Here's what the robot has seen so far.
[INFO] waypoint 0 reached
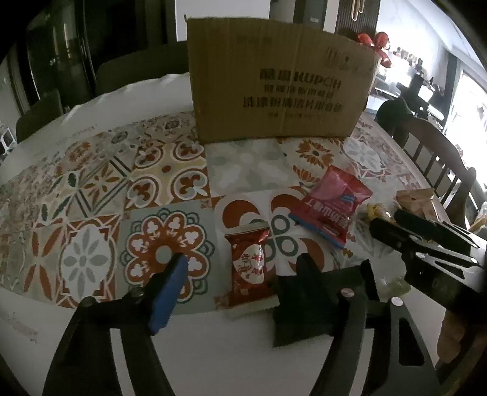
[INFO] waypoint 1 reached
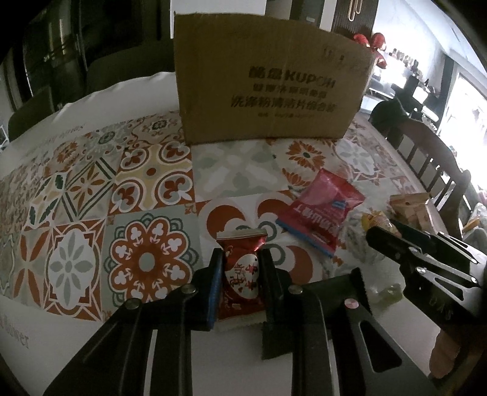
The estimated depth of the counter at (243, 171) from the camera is 190 mm.
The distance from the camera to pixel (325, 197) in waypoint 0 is 159 mm.
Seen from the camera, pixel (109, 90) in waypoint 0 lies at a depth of 399 mm.
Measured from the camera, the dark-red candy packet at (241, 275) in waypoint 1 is 99 mm away.
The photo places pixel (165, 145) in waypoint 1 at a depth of 208 mm.
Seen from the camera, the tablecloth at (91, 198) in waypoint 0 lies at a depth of 167 mm.
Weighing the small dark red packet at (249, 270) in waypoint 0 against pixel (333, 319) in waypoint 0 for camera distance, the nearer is pixel (333, 319) in waypoint 0.
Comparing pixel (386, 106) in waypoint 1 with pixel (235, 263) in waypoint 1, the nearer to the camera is pixel (235, 263) in waypoint 1.
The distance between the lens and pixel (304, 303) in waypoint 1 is 65 mm.
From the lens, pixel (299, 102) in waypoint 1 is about 181 mm away.
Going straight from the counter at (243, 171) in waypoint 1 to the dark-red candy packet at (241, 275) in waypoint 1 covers 118 mm.
